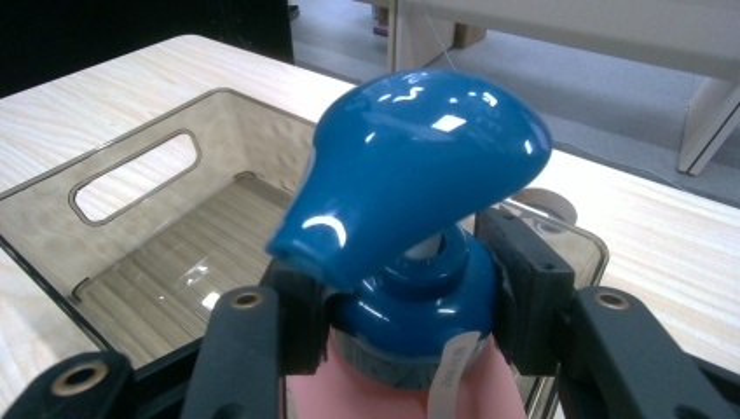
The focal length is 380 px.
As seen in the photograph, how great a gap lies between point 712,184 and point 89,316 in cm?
175.7

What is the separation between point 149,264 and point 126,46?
989mm

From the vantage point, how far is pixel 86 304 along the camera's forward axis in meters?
0.233

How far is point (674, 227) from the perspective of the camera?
276mm

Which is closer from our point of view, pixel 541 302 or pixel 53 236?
pixel 541 302

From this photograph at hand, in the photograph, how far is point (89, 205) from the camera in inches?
11.73

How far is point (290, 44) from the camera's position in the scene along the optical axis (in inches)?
51.98

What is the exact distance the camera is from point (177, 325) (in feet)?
0.732

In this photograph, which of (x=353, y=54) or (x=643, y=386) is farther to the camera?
(x=353, y=54)

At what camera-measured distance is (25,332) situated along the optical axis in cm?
22.1

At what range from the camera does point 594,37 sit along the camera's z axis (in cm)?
127.1

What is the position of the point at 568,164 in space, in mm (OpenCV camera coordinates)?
(174, -39, 331)

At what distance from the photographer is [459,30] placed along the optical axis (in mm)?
1927

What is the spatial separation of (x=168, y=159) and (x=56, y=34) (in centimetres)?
78.7

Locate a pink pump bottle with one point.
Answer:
(411, 262)

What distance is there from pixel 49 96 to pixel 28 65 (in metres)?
0.574

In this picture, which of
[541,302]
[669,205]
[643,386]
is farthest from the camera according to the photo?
[669,205]

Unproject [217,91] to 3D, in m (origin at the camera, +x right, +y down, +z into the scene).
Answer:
(-0.107, -0.083, 0.266)
